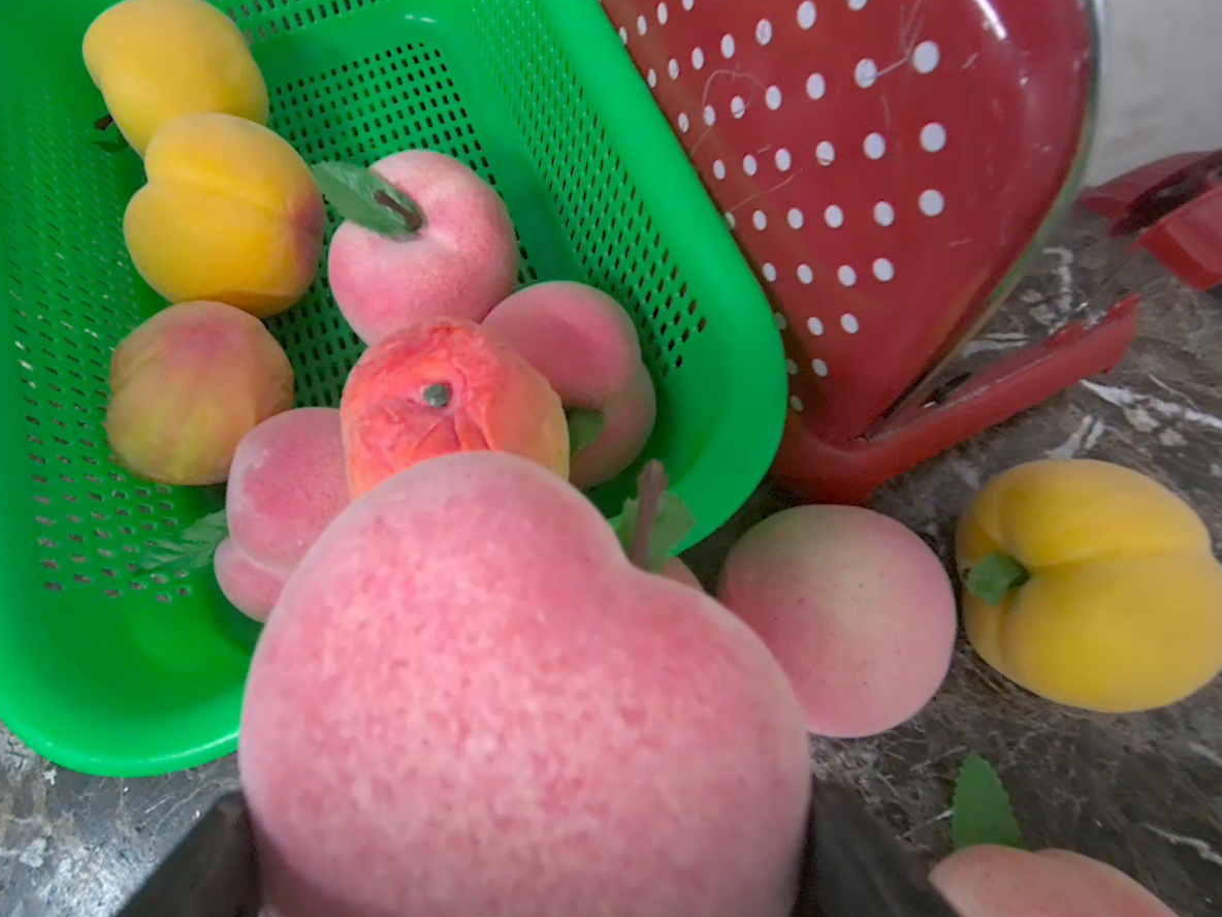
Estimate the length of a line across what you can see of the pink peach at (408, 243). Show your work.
Real size ≈ 7.3 cm
Edges: (328, 260), (510, 222)
Size in the image = √((510 - 328)² + (260 - 222)²) = 186 px
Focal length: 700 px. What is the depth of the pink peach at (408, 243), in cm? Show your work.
Distance from the camera = focal length × real size / size in the image = 700 × 7.3 / 186 = 27.5 cm
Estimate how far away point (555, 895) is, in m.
0.070
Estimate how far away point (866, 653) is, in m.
0.221
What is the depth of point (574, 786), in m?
0.072
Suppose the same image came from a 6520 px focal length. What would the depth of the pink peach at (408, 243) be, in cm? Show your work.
Distance from the camera = focal length × real size / size in the image = 6520 × 7.3 / 186 = 255.9 cm
